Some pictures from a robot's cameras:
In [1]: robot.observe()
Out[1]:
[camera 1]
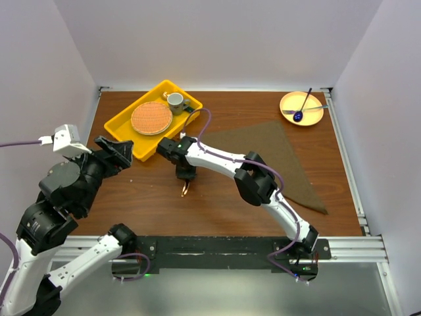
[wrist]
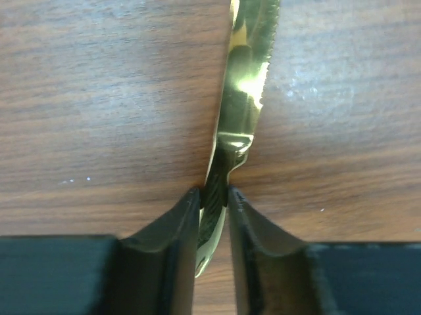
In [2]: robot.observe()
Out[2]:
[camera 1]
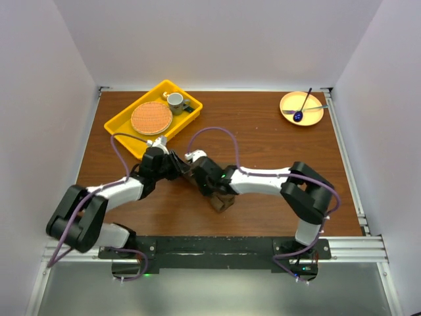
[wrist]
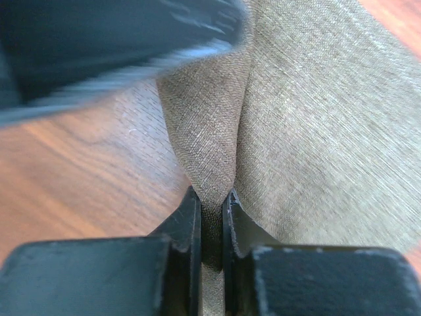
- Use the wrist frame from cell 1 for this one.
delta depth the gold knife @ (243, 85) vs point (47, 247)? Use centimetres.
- Roughly 8.4 cm.
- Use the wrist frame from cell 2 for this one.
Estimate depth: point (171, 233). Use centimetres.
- Roughly 8.2 cm.
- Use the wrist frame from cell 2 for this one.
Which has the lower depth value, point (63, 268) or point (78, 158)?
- Point (63, 268).
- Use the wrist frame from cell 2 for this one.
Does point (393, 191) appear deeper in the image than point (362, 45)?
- Yes.
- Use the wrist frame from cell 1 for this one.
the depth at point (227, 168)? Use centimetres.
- Roughly 13.9 cm.
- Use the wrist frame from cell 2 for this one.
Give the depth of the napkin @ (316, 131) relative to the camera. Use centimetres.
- Roughly 15.3 cm.
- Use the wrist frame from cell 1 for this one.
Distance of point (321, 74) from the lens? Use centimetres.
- Roughly 11.6 cm.
